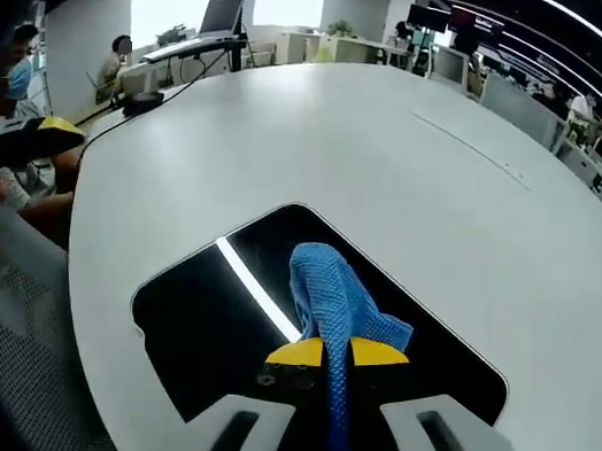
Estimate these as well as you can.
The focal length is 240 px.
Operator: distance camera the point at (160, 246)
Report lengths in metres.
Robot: I'd say 0.168 metres.
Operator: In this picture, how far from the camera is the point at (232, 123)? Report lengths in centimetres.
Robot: 31.7 centimetres or so.
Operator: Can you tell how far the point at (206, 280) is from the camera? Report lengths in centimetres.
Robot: 14.8 centimetres from the camera.
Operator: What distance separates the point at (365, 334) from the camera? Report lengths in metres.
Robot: Around 0.110 metres.
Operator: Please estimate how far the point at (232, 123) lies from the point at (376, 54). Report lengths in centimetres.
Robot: It's about 412.0 centimetres.
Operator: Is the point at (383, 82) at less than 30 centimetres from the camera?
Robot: No.
